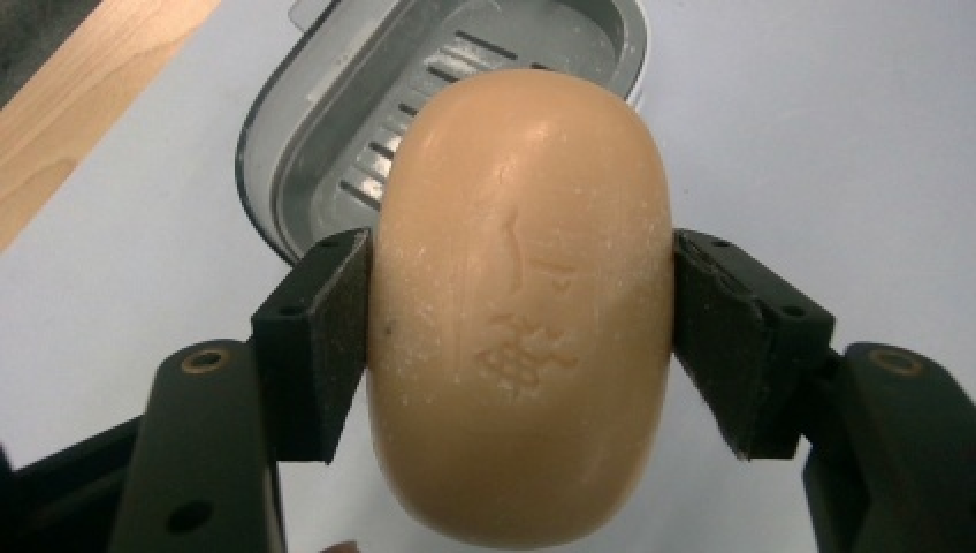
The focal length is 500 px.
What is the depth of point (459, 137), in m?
0.093
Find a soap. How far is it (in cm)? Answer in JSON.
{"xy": [523, 282], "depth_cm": 8.5}
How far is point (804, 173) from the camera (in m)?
0.192
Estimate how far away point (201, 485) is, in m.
0.051
